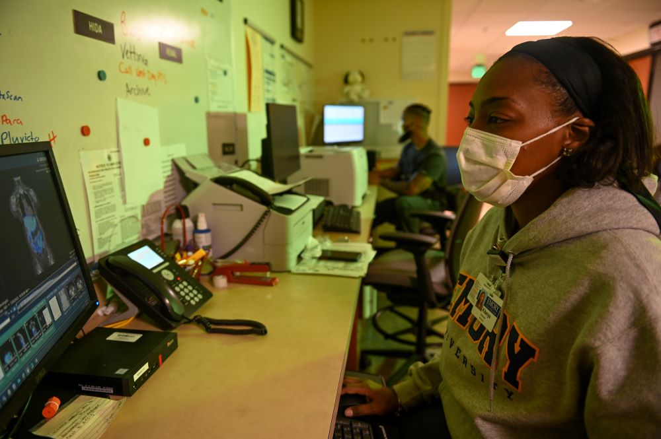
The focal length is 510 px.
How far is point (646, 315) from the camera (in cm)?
57.3
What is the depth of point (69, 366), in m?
0.737
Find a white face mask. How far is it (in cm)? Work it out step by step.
Position in the image: (495, 165)
Endpoints: (459, 169), (560, 157)
Size in the image = sqrt((560 - 459)^2 + (169 - 157)^2) = 102 px
Real size: about 15.3 cm
Distance from the camera = focal length * real size / size in the image = 510 * 15.3 / 102 = 76.5 cm
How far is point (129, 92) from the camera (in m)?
1.064
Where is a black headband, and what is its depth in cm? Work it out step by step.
Position in the image: (568, 69)
Endpoints: (537, 40), (598, 98)
Size in the image = sqrt((598 - 537)^2 + (98 - 40)^2) = 84 px
Real size: about 11.5 cm
Distance from the camera = focal length * real size / size in the image = 510 * 11.5 / 84 = 69.8 cm
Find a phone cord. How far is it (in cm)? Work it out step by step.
Position in the image: (224, 322)
Endpoints: (188, 321), (266, 331)
Size in the image = sqrt((266 - 188)^2 + (331 - 321)^2) = 79 px
Real size: about 13.9 cm
Distance from the camera = focal length * real size / size in the image = 510 * 13.9 / 79 = 89.7 cm
